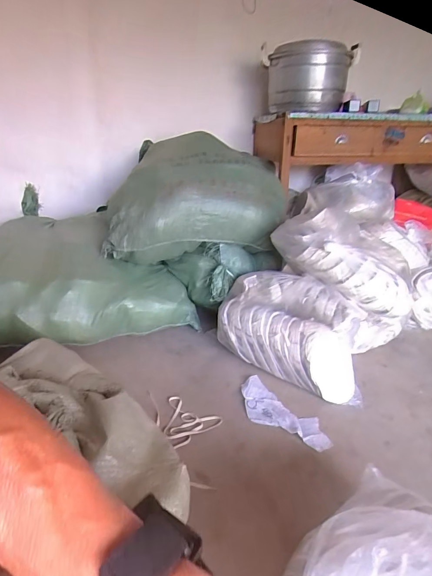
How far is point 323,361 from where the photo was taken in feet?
3.284

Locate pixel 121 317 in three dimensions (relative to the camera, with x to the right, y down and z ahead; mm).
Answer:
(-327, 104, 1214)

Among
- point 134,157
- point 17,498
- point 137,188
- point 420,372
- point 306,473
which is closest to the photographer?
point 17,498

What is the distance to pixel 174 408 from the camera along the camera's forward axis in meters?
1.002

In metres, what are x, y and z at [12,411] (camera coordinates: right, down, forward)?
(-0.108, 0.066, 0.185)

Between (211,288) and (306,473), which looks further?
(211,288)

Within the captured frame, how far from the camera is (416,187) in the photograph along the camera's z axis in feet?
6.300

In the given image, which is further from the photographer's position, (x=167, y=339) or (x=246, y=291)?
(x=167, y=339)

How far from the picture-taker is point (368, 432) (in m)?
0.921

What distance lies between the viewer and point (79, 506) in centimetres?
16.2

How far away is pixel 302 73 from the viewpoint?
4.654ft

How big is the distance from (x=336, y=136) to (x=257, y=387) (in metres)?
1.078

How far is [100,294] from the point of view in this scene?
3.894 ft

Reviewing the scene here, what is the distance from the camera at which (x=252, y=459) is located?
0.845m

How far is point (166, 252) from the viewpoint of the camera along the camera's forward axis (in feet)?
4.421

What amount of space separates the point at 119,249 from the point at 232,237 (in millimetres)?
427

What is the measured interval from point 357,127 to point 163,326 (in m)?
1.150

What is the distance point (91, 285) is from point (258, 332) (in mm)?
577

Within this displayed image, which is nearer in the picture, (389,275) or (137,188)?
(389,275)

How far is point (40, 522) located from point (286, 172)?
1616 millimetres

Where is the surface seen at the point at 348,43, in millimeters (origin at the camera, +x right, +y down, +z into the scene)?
(528, -972, 1387)

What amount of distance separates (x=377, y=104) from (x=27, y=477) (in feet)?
5.799

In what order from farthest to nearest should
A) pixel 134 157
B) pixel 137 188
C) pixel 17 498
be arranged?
pixel 134 157
pixel 137 188
pixel 17 498
